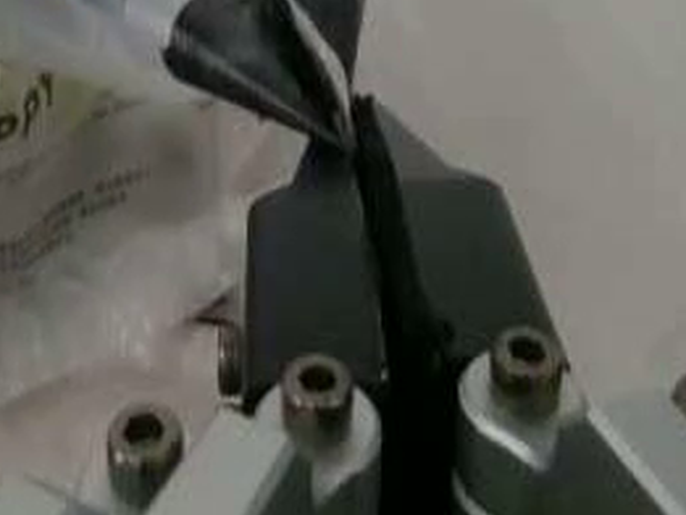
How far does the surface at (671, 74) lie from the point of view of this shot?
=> Maybe 470 mm.
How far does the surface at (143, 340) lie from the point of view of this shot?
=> Maybe 508 mm.
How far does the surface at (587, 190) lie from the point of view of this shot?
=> Maybe 494 mm.
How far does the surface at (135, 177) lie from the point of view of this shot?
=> Maybe 470 mm.
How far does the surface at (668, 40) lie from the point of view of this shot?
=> Maybe 464 mm.
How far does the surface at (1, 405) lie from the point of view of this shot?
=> Maybe 523 mm.
